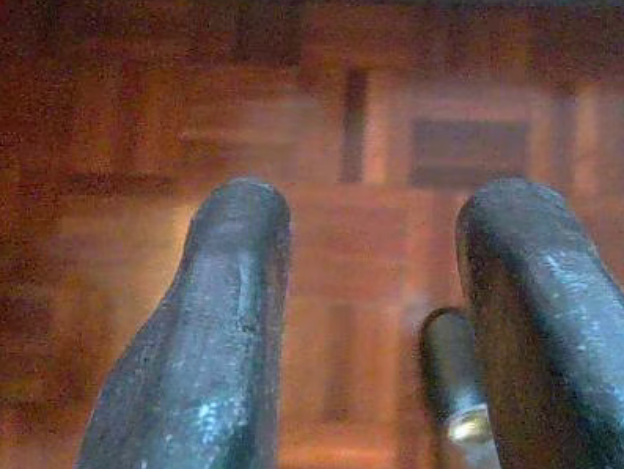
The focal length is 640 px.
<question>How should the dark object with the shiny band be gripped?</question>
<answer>Gently, around its sides</answer>
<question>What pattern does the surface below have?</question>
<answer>It has a parquet pattern of short wooden strips set in alternating directions.</answer>
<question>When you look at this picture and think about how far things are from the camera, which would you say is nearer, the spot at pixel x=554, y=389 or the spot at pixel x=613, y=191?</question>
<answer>spot at pixel x=554, y=389</answer>
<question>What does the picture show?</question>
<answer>Two dark gripper fingers reach over a reddish-brown wooden floor, with a dark object with a shiny gold-coloured band partly hidden beside the right finger.</answer>
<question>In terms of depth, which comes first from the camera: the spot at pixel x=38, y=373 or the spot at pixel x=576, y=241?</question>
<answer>spot at pixel x=576, y=241</answer>
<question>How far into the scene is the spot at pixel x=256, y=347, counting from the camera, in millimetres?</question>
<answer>64</answer>
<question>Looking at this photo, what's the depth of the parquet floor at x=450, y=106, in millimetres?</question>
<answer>680</answer>
